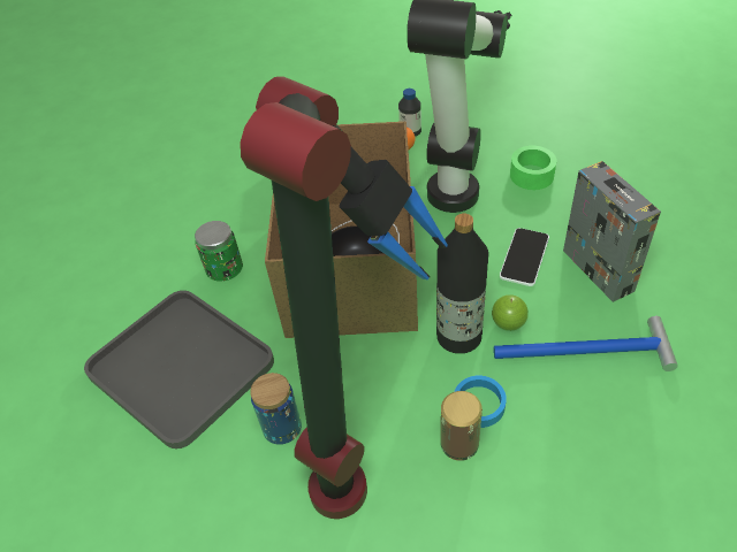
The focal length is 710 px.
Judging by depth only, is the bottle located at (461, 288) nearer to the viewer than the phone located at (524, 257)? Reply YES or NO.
YES
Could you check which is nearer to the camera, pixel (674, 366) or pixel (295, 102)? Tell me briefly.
I'd say pixel (295, 102).
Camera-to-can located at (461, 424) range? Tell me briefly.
Estimated at 1.10m.
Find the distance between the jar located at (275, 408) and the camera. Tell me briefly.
Around 1.16m.
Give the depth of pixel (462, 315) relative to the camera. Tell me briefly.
About 1.25m from the camera.
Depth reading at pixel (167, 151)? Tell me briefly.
About 1.81m from the camera.
